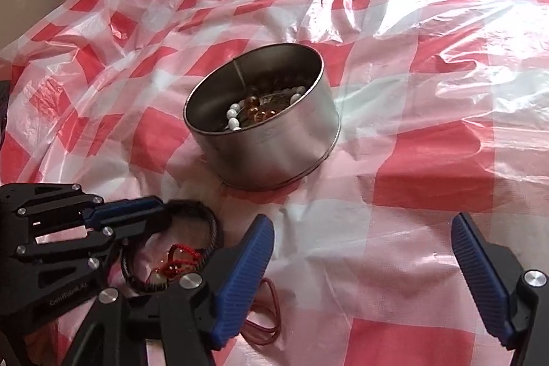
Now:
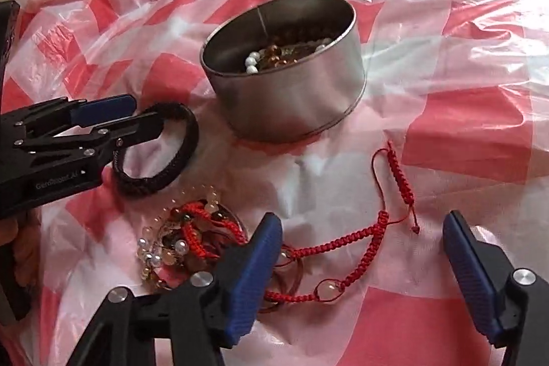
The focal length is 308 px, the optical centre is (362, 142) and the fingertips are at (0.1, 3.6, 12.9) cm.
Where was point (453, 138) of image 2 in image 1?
[422, 176]
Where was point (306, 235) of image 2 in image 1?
[291, 276]
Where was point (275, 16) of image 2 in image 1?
[252, 67]
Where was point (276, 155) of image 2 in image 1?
[261, 204]
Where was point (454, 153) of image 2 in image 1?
[423, 190]
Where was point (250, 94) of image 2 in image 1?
[233, 148]
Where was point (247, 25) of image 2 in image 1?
[225, 79]
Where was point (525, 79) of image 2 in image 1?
[489, 109]
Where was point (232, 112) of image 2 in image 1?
[218, 164]
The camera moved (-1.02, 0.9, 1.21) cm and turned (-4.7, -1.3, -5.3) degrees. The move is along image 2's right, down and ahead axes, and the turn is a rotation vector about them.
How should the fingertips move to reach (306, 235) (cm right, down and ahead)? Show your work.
In image 1: (291, 276)
Lens distortion: too large to triangulate
Estimated depth ≈ 13.1 cm
Right of the camera ≈ -2.5 cm
Down from the camera ≈ 4.2 cm
Offset = (right, down, depth) − fingertips = (-2.5, 4.2, 13.1) − (0.1, 3.6, 12.9) = (-2.6, 0.6, 0.2) cm
Is that point where the fingertips would close? maybe
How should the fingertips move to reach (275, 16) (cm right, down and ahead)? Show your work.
In image 1: (252, 67)
Lens distortion: too large to triangulate
Estimated depth ≈ 20.5 cm
Right of the camera ≈ -6.3 cm
Down from the camera ≈ -9.2 cm
Offset = (right, down, depth) − fingertips = (-6.3, -9.2, 20.5) − (0.1, 3.6, 12.9) = (-6.4, -12.8, 7.6) cm
Is that point where the fingertips would close? no
